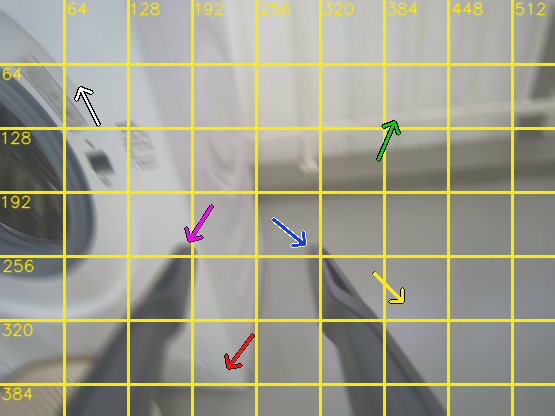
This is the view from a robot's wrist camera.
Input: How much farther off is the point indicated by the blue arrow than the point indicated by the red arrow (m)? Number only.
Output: 0.457
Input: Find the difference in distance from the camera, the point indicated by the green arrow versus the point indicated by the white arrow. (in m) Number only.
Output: 0.929
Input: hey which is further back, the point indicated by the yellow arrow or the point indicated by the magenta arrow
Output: point indicated by the yellow arrow
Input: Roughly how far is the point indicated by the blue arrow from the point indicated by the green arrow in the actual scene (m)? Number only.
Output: 0.634
